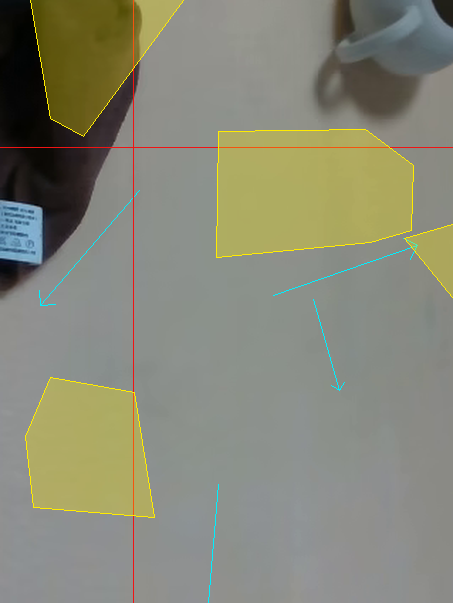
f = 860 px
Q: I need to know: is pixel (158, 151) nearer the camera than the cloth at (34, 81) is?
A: No
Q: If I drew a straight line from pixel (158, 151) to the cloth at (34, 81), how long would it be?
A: 9.2 cm
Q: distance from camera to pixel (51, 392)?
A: 41.2 cm
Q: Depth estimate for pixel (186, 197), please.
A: 46.2 cm
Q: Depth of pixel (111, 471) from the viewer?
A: 43.1 cm
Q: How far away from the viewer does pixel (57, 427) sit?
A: 41.3 cm
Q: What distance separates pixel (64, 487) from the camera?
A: 41.5 cm
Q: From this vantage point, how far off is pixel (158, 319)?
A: 44.9 cm
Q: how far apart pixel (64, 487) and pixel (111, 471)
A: 2.6 cm
